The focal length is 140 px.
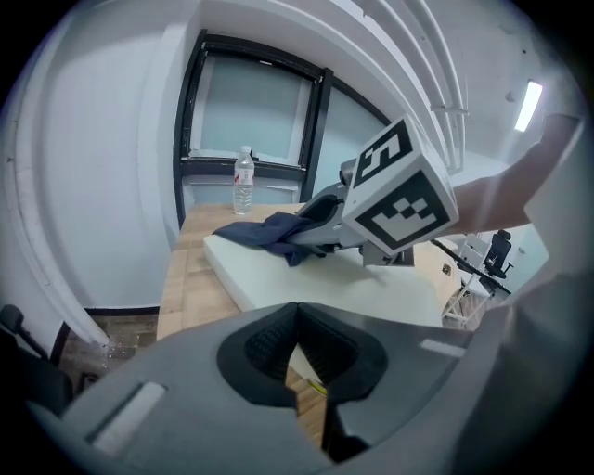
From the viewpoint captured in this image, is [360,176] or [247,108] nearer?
[360,176]

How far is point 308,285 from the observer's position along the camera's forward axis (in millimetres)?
145

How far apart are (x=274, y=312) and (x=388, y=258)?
119mm

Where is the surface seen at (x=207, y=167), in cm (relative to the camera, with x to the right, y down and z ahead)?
(-54.3, -41.0, 71.7)

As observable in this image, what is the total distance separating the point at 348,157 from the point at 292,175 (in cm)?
65.9

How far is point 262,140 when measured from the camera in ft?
2.810

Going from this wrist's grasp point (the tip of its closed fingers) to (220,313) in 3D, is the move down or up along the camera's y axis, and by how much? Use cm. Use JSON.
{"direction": "down", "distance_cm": 4.7}

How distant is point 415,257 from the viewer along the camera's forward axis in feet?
1.262

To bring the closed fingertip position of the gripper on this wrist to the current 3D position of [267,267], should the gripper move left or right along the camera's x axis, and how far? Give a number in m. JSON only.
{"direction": "left", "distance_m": 0.043}

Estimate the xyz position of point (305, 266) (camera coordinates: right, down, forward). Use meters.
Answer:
(0.010, 0.039, 0.168)

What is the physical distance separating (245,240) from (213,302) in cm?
9.8

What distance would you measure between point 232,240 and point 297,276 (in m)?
0.116

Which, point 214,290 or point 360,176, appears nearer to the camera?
point 360,176

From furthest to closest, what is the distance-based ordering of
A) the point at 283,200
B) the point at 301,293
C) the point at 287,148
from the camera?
1. the point at 283,200
2. the point at 287,148
3. the point at 301,293

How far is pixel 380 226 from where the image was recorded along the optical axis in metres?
0.093

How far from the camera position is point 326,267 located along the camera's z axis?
0.171m

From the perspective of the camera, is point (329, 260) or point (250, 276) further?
point (329, 260)

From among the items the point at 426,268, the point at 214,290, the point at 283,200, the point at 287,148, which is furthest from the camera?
the point at 283,200

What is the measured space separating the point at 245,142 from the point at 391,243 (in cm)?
103.9

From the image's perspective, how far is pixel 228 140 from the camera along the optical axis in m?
0.755

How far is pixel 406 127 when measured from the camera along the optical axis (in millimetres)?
70

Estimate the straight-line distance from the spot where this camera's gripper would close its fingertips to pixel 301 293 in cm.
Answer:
2.9

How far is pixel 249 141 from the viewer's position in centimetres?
82.0

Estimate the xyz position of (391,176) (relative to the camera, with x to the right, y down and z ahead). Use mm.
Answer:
(54, -33, 68)

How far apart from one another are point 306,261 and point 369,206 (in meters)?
0.117

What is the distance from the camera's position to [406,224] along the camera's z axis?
0.278ft

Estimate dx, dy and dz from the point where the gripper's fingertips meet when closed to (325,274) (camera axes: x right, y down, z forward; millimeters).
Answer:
(25, -7, 49)
